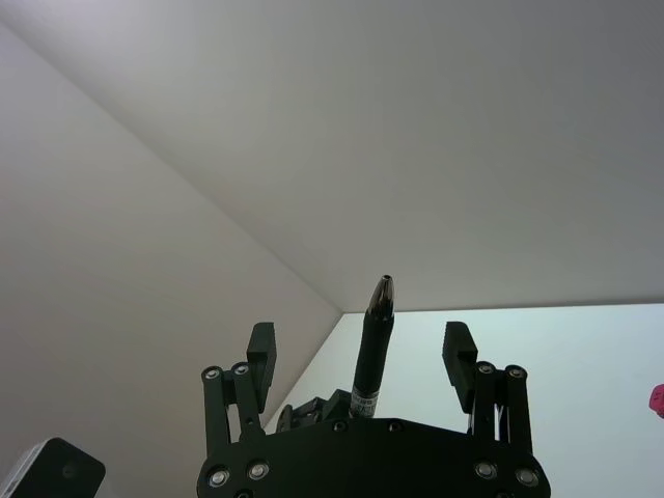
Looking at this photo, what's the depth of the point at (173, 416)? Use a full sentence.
The depth of the point at (173, 416) is 0.809 m.

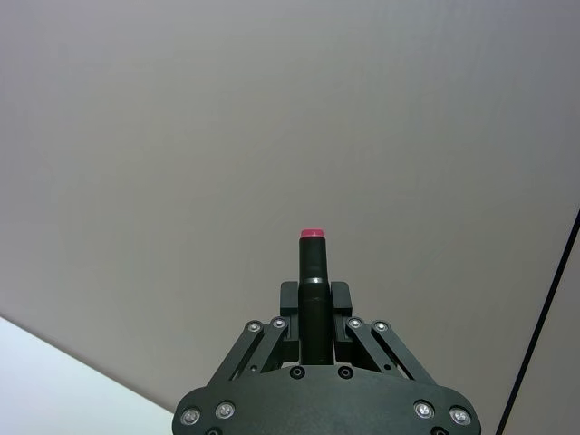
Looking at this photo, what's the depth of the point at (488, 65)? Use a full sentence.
The depth of the point at (488, 65) is 0.258 m.

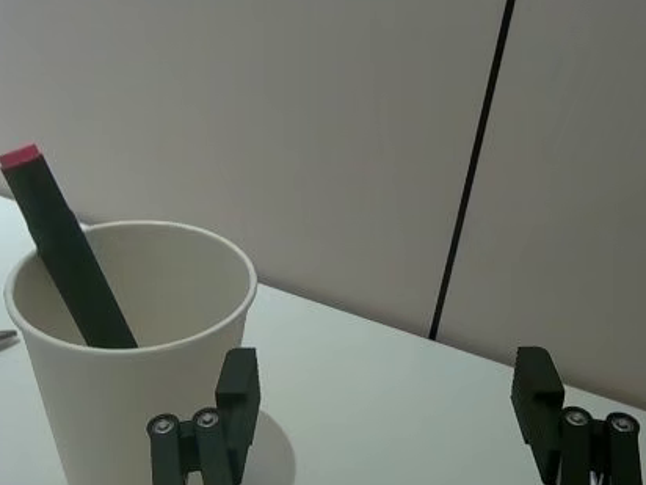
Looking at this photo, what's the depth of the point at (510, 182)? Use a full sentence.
The depth of the point at (510, 182) is 0.341 m.

